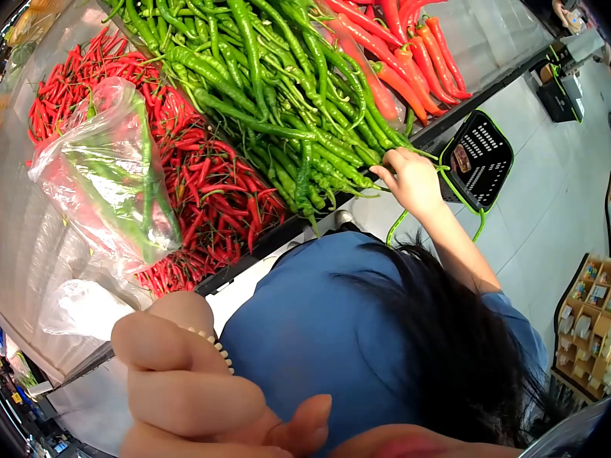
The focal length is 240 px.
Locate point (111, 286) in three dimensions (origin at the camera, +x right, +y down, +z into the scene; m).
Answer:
(-0.523, 0.162, 0.463)

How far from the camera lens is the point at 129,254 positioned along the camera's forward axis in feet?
1.068

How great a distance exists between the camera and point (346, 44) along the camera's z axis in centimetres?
33.9

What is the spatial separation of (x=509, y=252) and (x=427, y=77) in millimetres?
1494

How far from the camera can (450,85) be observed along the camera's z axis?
1.269 ft

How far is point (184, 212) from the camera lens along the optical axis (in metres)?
0.383

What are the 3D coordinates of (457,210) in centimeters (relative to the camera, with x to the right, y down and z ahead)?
(87.1, -9.7, 114.0)

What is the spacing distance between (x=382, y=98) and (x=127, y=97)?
449 mm

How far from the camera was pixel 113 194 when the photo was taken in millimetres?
245

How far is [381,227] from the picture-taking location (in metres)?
1.306

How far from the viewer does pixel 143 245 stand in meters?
0.317

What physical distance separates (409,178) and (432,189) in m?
0.040

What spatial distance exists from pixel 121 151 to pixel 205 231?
204 mm

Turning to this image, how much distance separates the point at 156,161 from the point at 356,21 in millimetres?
435

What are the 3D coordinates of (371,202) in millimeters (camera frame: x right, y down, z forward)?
(380, -151, 1306)

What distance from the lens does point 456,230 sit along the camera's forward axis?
308 millimetres

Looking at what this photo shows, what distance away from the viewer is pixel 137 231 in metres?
0.292

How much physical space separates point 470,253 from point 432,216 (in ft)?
0.289
